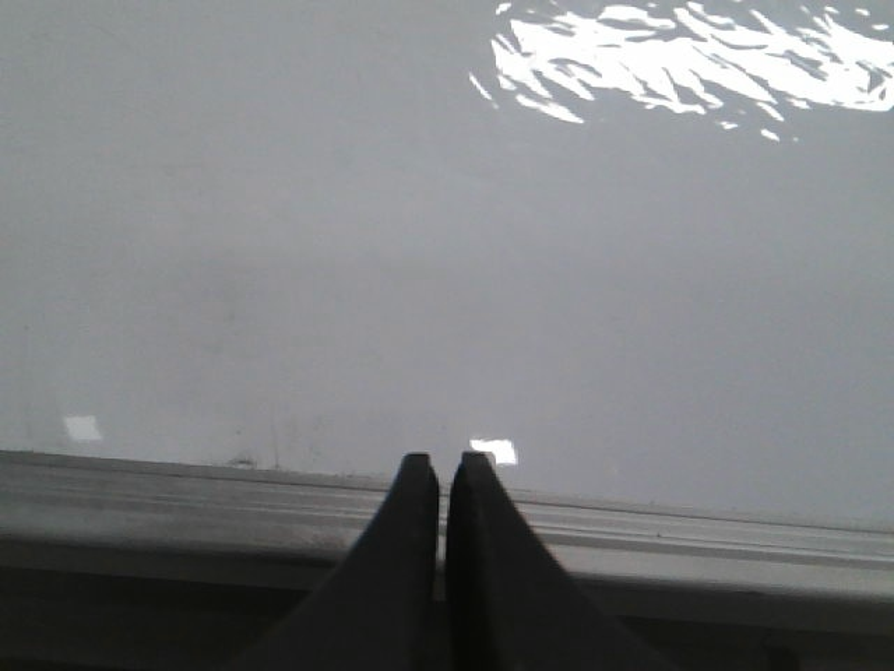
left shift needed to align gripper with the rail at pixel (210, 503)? yes
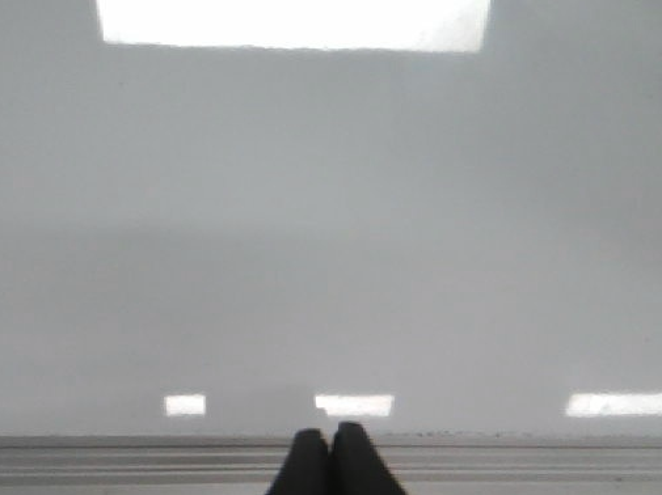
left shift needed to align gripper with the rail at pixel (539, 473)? no
